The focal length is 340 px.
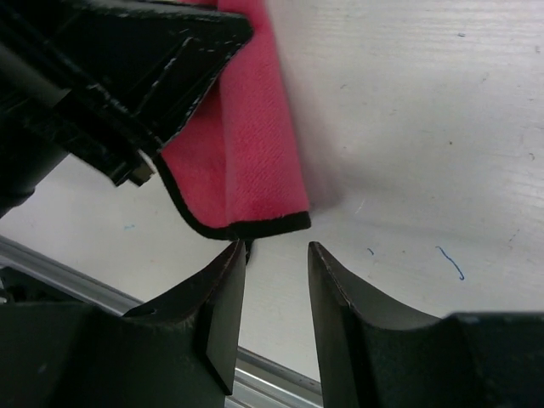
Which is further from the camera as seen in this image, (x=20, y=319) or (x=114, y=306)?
(x=114, y=306)

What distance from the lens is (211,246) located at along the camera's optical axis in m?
0.266

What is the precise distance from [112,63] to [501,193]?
189 mm

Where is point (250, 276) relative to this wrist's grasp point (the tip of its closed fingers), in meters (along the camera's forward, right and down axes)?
(0.109, -0.021, 0.034)

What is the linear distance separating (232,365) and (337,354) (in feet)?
0.169

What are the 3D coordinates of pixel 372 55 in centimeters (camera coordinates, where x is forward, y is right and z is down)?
(16.8, 4.8, -7.8)

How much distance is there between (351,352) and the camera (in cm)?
6.6

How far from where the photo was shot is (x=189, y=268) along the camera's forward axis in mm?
286

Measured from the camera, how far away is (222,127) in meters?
0.205

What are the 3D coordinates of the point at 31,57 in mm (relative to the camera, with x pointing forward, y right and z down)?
(107, -80, -49)

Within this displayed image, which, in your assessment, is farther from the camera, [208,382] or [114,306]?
[114,306]

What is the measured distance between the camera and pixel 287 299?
25.0cm

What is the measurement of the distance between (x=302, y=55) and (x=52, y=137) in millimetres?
128

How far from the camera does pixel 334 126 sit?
0.189 meters

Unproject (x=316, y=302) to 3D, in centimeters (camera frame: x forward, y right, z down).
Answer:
(12.7, 1.4, 3.5)

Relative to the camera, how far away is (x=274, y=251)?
0.787 feet

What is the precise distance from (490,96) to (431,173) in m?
0.044

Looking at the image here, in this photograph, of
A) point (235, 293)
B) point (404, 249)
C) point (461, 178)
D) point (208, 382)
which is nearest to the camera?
point (208, 382)

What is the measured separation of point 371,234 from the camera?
0.202 m

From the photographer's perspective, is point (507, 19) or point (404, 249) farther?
point (404, 249)

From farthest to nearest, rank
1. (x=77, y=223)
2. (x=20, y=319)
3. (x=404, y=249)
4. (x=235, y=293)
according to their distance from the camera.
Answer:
(x=77, y=223)
(x=404, y=249)
(x=235, y=293)
(x=20, y=319)

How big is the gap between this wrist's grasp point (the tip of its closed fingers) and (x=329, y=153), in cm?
7.6

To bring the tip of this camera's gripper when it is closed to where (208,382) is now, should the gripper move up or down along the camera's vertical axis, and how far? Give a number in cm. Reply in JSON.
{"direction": "down", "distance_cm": 2.4}

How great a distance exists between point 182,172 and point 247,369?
0.186 meters

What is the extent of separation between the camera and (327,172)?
20.1 centimetres

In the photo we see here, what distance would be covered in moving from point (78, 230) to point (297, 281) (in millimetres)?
246

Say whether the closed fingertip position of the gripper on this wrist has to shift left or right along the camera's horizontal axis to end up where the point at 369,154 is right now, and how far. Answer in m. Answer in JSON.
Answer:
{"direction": "right", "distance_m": 0.052}
